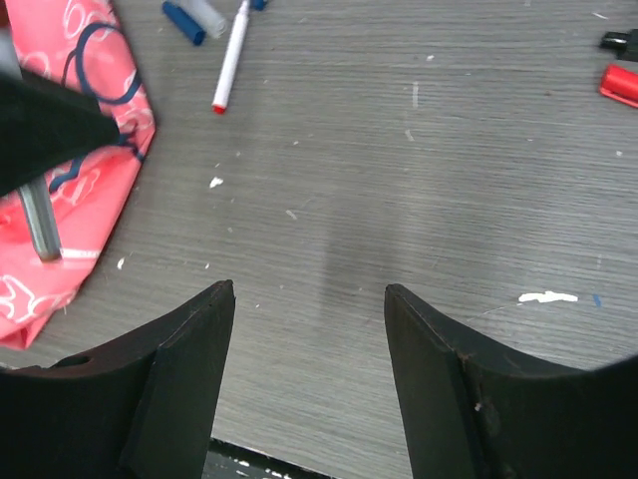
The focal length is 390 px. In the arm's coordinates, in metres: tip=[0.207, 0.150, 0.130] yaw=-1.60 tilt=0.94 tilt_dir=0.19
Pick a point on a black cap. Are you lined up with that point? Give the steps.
Black cap: at (620, 39)
Spot straight below the gripper: (361, 275)
Offset right in the picture ≈ 0.147 m
Offset up in the picture ≈ 0.133 m
Picture right, in the arm's axes = (cos(yaw), sin(yaw)) = (cos(-1.60), sin(-1.60)) = (-0.029, -1.000)
Picture up, in the arm's axes = (-sin(yaw), cos(yaw)) = (1.000, -0.029)
Move = offset right · picture right + offset up · picture up = 0.147 · (-0.029, -1.000) + 0.133 · (1.000, -0.029) = (0.129, -0.151) m
Goal = tip + move = (0.207, 0.150) + (0.129, -0.151) = (0.336, -0.001) m
Length of the move = √(0.129² + (-0.151)²) = 0.199 m
Lined up (within 0.02 m)? 0.199 ≥ 0.02, so no
